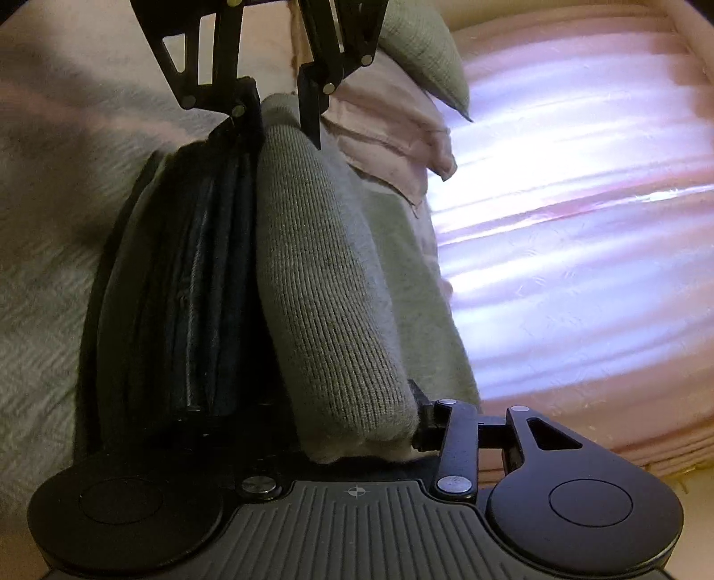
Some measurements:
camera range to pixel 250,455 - 2.7 in
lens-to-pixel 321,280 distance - 4.1 in
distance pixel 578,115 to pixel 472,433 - 76.4 in
